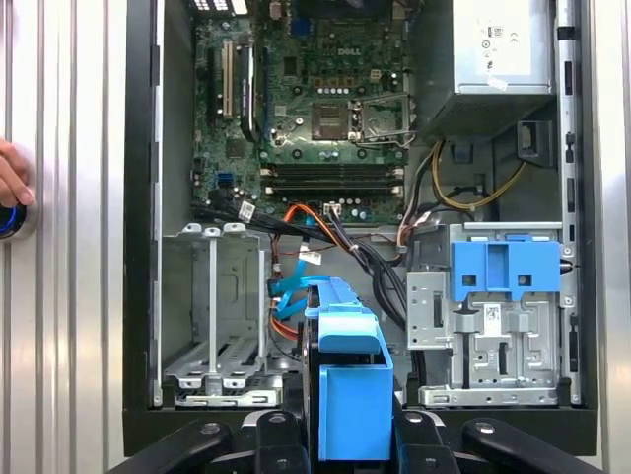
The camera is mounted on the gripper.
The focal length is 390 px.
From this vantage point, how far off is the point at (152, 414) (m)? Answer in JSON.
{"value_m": 0.291}
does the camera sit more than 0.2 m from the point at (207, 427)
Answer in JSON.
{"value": false}
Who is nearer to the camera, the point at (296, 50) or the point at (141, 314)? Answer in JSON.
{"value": "point at (141, 314)"}
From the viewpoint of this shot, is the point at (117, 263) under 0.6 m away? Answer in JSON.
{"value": true}
